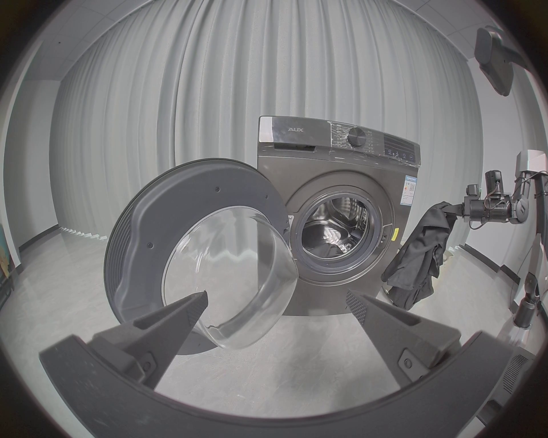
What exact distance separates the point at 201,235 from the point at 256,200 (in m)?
0.14

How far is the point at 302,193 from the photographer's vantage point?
46.1cm

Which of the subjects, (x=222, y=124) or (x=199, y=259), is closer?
(x=199, y=259)

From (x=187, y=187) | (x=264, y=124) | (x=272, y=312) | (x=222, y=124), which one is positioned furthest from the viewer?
(x=222, y=124)

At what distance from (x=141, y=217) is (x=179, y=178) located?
0.237 feet

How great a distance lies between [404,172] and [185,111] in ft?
4.12

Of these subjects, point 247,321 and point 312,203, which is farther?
point 312,203

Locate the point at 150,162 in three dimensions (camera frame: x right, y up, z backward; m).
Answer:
(-0.920, 0.419, -0.865)

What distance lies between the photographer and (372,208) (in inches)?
18.13

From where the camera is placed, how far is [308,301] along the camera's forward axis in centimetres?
60.4

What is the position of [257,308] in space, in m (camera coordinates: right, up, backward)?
(-0.045, -0.250, -0.368)

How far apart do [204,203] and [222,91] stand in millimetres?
978

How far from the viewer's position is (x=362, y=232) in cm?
57.2

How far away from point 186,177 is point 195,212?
54 millimetres

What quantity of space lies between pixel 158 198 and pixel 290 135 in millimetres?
370

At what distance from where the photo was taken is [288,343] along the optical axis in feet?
1.71

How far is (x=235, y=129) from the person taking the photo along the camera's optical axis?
2.799 feet

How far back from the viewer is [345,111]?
0.79m

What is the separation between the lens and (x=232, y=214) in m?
0.27

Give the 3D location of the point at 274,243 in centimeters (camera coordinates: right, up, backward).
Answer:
(0.2, -6.0, -35.1)

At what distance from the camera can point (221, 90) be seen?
29.15 inches

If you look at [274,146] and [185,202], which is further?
[274,146]

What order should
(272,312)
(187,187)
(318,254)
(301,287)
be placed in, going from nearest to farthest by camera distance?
(187,187), (272,312), (301,287), (318,254)
